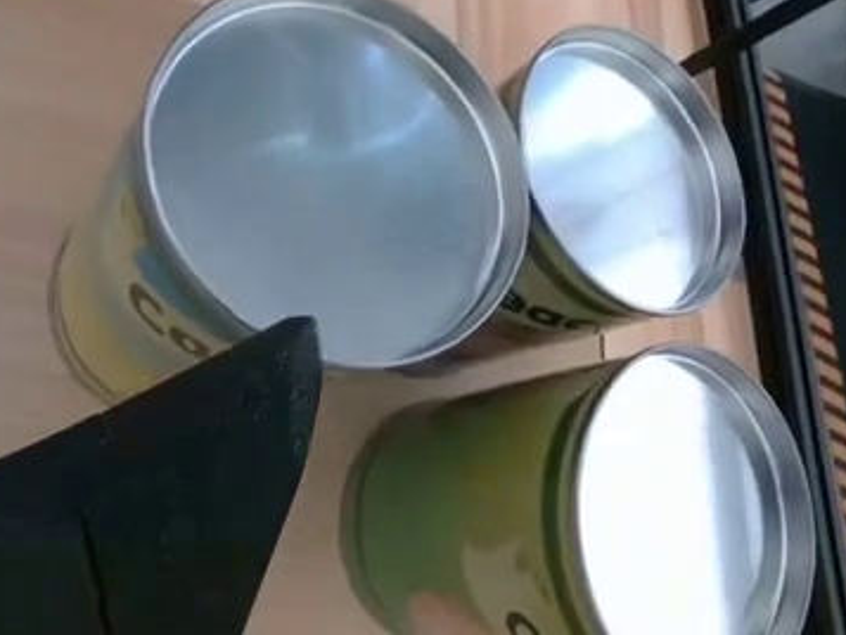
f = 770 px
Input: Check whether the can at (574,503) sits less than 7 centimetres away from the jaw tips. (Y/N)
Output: Y.
